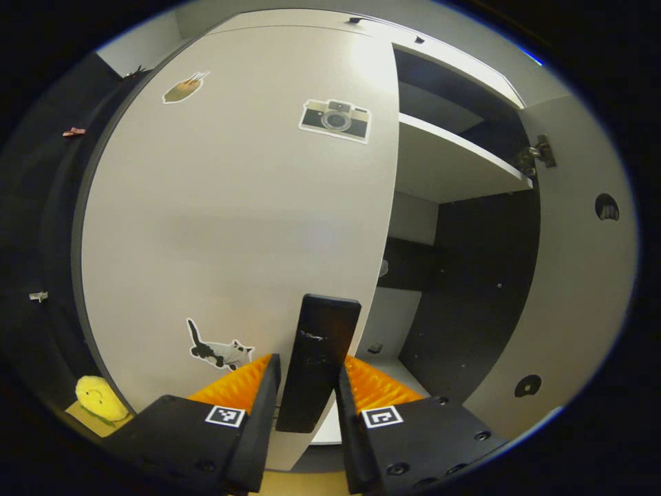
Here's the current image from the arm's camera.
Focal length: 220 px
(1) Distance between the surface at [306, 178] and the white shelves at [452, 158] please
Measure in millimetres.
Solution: The distance is about 210 mm.
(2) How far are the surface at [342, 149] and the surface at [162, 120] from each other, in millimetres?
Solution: I get 151 mm.
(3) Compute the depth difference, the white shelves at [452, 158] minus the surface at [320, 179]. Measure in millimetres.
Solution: The white shelves at [452, 158] is 92 mm farther back.
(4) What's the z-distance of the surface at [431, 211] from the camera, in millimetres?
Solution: The camera is 445 mm from the surface at [431, 211].
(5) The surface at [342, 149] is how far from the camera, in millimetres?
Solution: That's 137 mm.
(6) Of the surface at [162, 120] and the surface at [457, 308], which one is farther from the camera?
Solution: It would be the surface at [457, 308].
